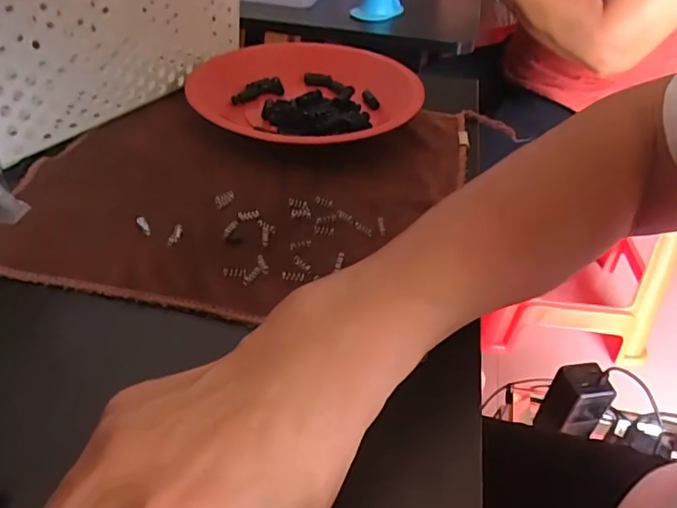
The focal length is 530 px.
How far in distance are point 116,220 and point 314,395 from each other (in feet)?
0.727

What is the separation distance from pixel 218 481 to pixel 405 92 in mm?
395

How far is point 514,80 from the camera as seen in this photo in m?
1.021

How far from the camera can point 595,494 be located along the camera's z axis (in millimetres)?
475

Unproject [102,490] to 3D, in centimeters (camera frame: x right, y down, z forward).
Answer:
(-6.4, 6.4, 14.6)

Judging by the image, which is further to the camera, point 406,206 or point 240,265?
point 406,206

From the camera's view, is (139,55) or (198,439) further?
(139,55)

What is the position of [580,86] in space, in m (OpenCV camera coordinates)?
(0.405, -0.279, 0.893)

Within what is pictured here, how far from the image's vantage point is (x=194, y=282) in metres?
0.302

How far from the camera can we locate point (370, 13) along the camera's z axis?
2.416ft

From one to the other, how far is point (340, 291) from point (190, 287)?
12.8 centimetres

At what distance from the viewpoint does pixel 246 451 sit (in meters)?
0.153

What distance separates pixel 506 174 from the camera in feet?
0.880

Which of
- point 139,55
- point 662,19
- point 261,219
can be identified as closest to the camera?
point 261,219

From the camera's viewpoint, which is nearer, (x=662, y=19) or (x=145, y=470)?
(x=145, y=470)

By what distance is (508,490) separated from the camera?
499mm

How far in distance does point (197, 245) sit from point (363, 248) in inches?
4.04

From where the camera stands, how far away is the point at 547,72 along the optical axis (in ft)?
3.048

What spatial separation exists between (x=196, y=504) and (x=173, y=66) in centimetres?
41.3

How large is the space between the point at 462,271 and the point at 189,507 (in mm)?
140

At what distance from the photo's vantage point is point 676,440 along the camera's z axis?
0.738 metres

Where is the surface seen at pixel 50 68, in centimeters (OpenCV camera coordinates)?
(-28.6, -18.5, 53.1)

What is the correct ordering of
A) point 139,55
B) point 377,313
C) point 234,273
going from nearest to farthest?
point 377,313, point 234,273, point 139,55
